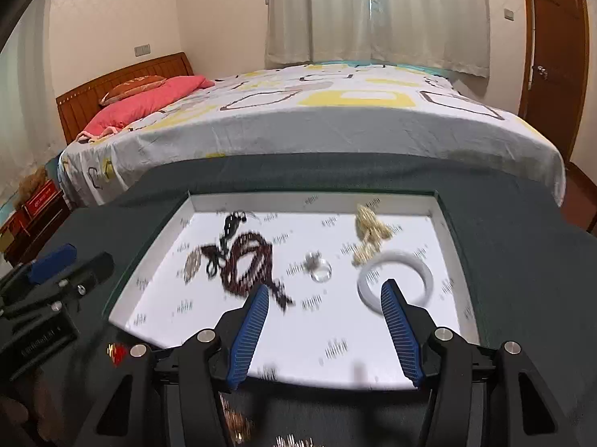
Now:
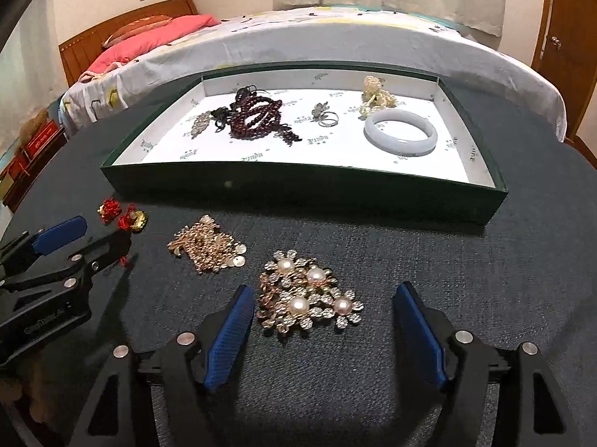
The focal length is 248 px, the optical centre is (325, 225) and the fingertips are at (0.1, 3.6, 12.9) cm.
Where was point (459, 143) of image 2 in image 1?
[455, 288]
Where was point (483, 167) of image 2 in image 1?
[475, 330]
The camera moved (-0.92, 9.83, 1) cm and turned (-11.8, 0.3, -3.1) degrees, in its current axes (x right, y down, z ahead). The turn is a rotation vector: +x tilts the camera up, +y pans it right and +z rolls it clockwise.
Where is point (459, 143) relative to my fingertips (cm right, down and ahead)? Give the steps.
Match in image 1: (455, 288)
Lens distortion: too large to triangulate
Depth by eye ≈ 19.6 cm
Right of the camera ≈ 12.4 cm
Down from the camera ≈ -7.7 cm
From the fingertips = (right, down, depth) − fingertips = (12.4, -7.7, 19.6) − (0.1, 3.6, 12.9) = (12.3, -11.3, 6.7) cm
Would closing now pinch that exact spot? no
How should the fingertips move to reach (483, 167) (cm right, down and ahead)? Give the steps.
Match in image 1: (475, 330)
Lens distortion: too large to triangulate
Depth by eye ≈ 15.3 cm
Right of the camera ≈ 11.8 cm
Down from the camera ≈ -4.3 cm
From the fingertips = (right, down, depth) − fingertips = (11.8, -4.3, 15.3) − (0.1, 3.6, 12.9) = (11.7, -7.9, 2.4) cm
Would closing now pinch that exact spot? no
